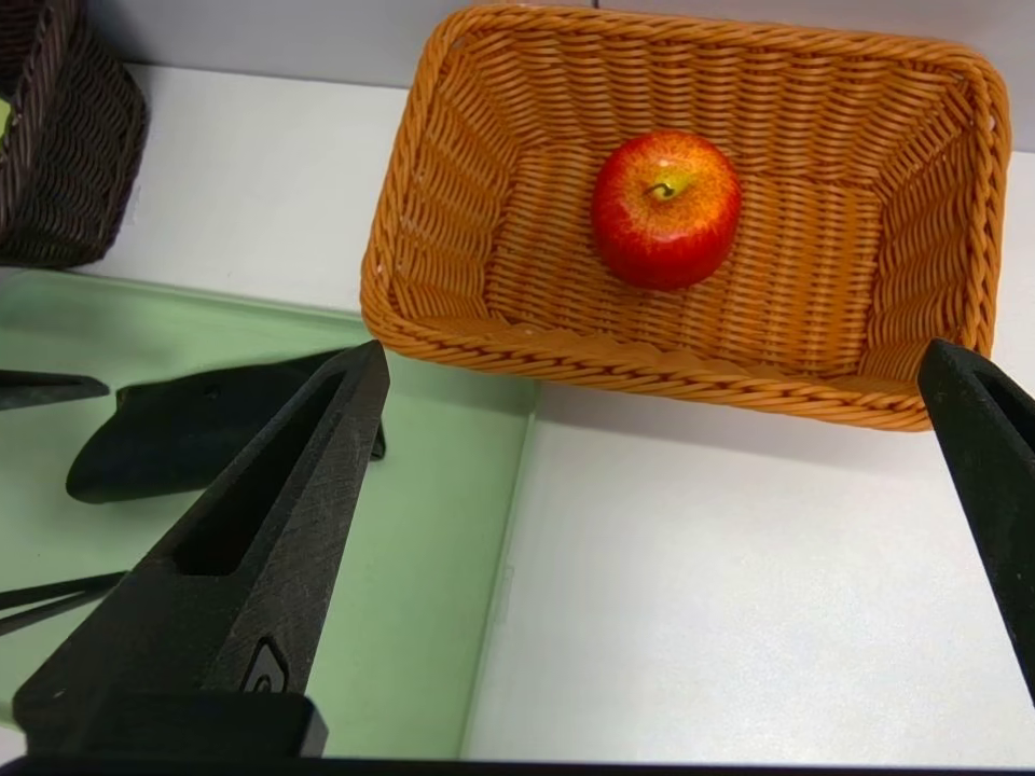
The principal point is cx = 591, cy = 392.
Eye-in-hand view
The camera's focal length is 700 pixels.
Q1. Report x, y, z in mm for the round red apple, relative to the camera, with axes x right, y down, z forward.
A1. (36, -93, 343)

